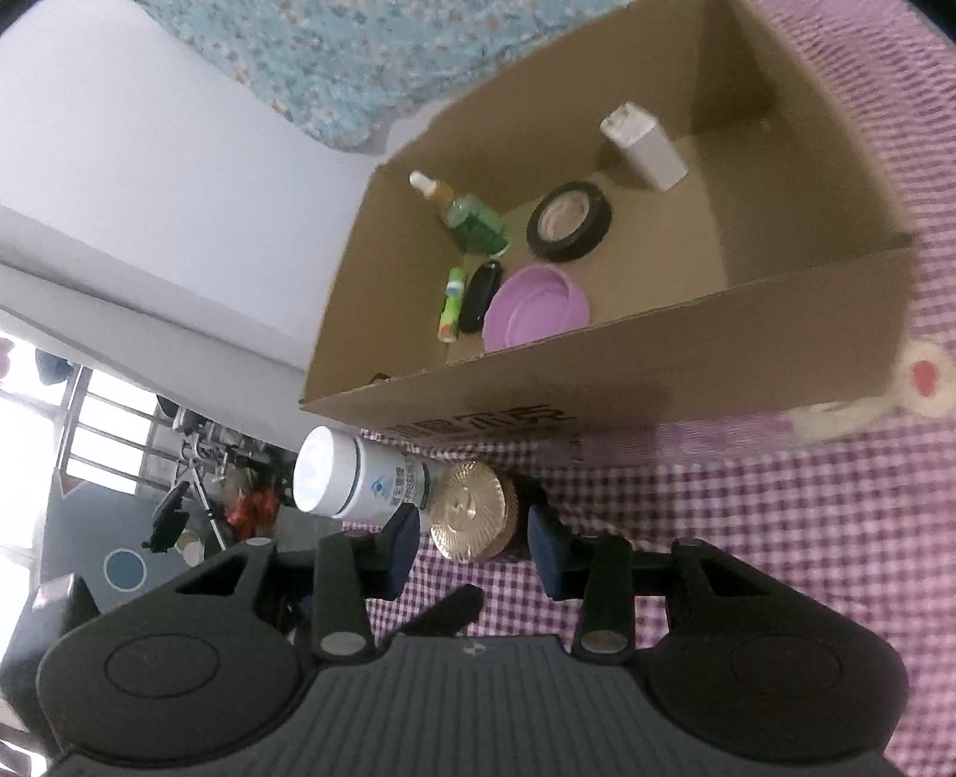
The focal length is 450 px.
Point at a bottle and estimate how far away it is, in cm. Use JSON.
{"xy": [353, 473], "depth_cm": 22.7}
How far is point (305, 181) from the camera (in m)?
0.869
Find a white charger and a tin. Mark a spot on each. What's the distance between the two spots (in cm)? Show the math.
White charger: pixel (643, 153), depth ≈ 21.6 cm
Tin: pixel (472, 517), depth ≈ 21.8 cm
Difference in the image plane ≈ 22.4 cm
Depth difference = 21.8 − 21.6 = 0.2 cm
Total distance = √(difference in the image plane² + depth difference²) = √(22.4² + 0.2²) = 22.4 cm
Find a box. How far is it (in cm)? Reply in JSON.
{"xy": [598, 383], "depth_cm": 16.4}
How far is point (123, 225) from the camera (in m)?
0.581
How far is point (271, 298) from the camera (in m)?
0.802
